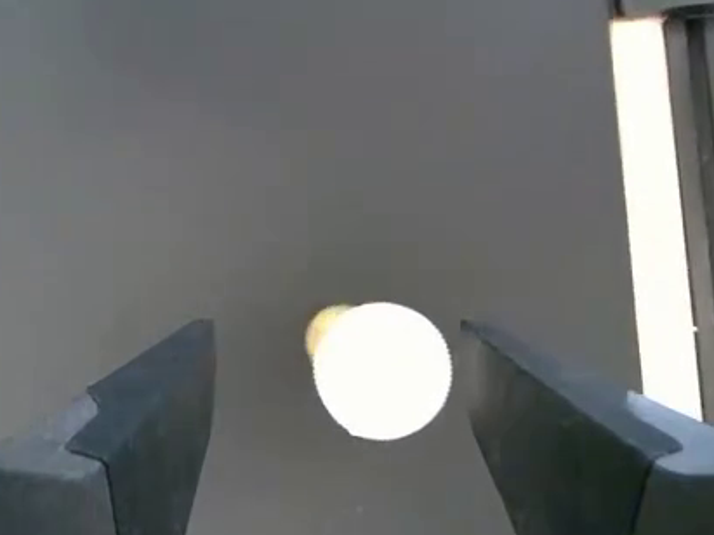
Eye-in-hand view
Q: For the white cap, what's the left/right correction for the gripper?
A: right 0.4 inches
